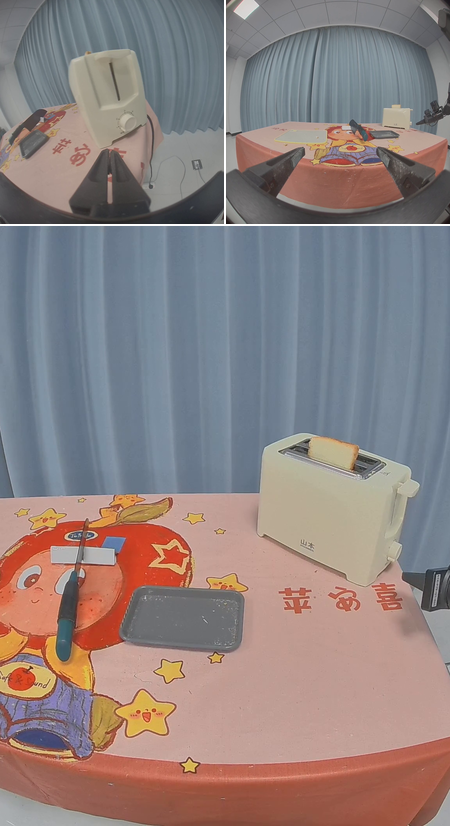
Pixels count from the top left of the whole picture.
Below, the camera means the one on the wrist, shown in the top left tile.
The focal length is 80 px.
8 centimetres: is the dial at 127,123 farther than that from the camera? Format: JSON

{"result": true}

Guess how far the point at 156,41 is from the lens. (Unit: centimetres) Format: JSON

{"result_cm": 53.2}

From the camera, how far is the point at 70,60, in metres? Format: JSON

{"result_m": 0.865}

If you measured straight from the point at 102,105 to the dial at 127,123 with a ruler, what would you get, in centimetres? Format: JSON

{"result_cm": 4.9}

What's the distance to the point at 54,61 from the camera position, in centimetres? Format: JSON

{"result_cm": 91.3}

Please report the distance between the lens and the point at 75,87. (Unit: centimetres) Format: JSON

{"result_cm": 10.1}

